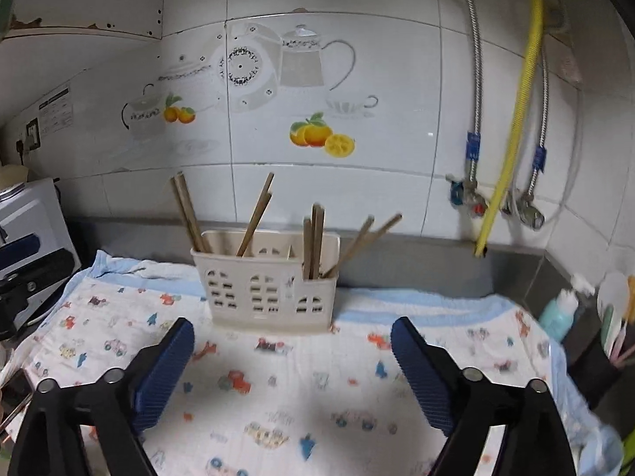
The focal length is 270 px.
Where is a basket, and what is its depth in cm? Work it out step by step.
Pixel: (260, 288)
Opposite edges: (200, 278), (335, 284)
Size in pixels = √((335 − 200)² + (284 − 278)²) = 135 px
Real size ≈ 18.7 cm
Distance = focal length × real size ÷ size in pixels = 270 × 18.7 ÷ 135 = 37.4 cm
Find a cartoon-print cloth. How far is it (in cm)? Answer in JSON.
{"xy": [273, 426], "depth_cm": 26.9}
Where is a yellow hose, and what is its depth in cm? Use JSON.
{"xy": [510, 160], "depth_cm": 30.4}
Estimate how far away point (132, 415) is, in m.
0.057
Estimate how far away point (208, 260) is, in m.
0.342
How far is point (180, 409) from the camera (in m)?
0.279
